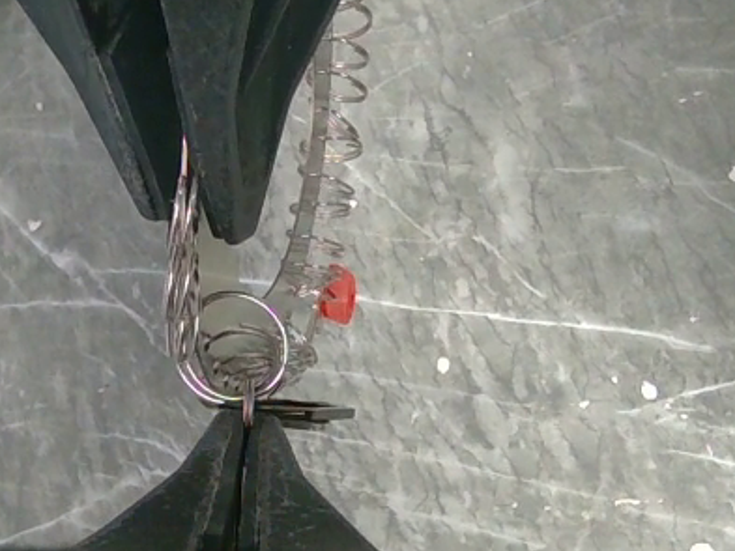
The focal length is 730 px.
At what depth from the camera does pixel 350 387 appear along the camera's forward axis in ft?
1.250

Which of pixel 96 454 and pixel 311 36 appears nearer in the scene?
pixel 311 36

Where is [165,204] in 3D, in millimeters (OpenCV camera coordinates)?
(-39, -14, 142)

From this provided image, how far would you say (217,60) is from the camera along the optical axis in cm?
10.4

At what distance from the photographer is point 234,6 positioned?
9.6cm

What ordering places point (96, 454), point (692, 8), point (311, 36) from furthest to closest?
point (96, 454), point (692, 8), point (311, 36)

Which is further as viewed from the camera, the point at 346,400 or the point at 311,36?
the point at 346,400

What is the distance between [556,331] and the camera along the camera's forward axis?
36.4cm

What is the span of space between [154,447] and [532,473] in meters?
0.205

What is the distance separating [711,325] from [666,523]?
0.303 ft

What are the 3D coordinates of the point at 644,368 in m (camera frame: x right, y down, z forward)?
(0.127, 0.044, 0.353)

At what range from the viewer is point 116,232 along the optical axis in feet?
1.402

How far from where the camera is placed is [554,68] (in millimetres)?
385

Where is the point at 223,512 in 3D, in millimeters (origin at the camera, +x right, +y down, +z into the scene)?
(-19, 31, 91)

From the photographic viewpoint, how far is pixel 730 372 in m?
0.345

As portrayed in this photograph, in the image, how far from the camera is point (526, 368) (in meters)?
0.364

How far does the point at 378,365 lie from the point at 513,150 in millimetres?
127

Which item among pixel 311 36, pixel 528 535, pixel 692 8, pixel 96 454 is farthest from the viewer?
pixel 96 454

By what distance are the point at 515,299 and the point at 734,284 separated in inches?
3.75

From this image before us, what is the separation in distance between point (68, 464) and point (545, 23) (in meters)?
0.356

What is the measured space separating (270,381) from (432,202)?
242 mm

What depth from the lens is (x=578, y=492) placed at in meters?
0.349

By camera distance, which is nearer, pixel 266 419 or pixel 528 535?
pixel 266 419
